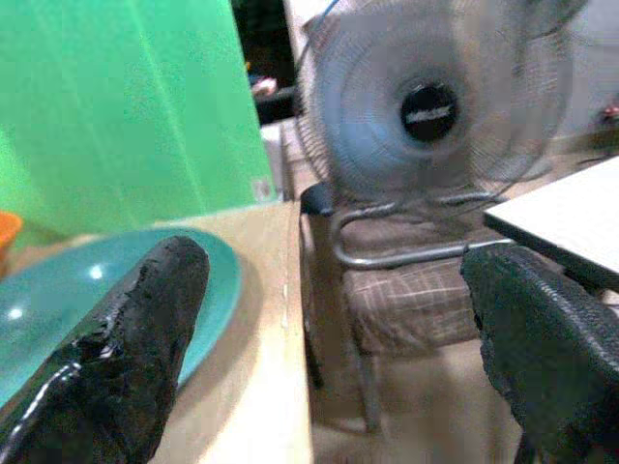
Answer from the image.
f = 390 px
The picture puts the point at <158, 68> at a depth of 14 inches.
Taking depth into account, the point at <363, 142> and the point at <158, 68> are 15 inches apart.
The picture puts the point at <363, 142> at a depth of 26 inches.
